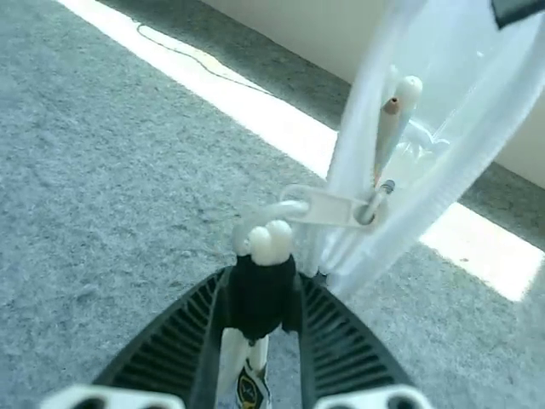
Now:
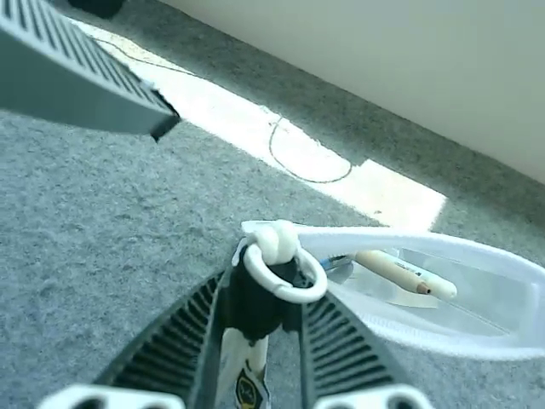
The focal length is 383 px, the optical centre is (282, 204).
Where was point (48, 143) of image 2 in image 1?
[117, 143]
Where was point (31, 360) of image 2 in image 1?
[52, 377]
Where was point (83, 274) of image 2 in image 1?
[126, 285]
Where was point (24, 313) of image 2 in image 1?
[55, 319]
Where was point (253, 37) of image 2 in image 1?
[334, 65]
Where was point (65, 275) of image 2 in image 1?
[107, 282]
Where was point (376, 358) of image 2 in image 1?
on the gripper
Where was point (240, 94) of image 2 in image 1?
[316, 117]
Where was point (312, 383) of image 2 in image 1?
on the gripper
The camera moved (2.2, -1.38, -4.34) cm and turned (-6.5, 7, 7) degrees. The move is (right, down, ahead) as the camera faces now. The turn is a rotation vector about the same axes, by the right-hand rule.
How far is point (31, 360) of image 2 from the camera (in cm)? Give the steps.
Same point in image 1: (52, 377)
Lens distortion: small
Without the rotation = (52, 377) rotated by (6.5, -7, -7) degrees = (19, 368)
Disparity in x = 19 - 31 = -12 px
Pixels from centre = 19 - 282 = -263 px
Depth = (focal length × move right - pixels from centre × move ahead) / disparity = (383 × 2.2 - (-263) × (-4.34)) / (-12) = (842.6 - 1141.42) / (-12) = -298.82 / (-12) = 24.9 cm
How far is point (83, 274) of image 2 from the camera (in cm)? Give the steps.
Same point in image 1: (126, 285)
Lens distortion: small
Without the rotation = (126, 285) rotated by (6.5, -7, -7) degrees = (81, 266)
Disparity in y = 266 - 274 = -8 px, too small to triangulate
Depth ≈ 28.4 cm
